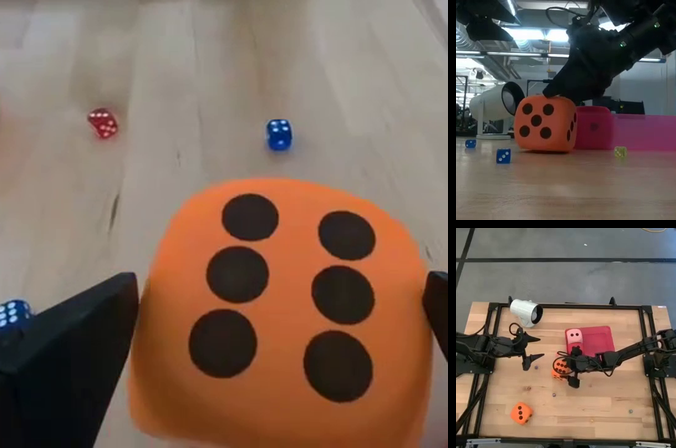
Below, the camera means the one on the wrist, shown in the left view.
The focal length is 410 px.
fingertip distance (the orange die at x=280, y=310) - 8 millimetres
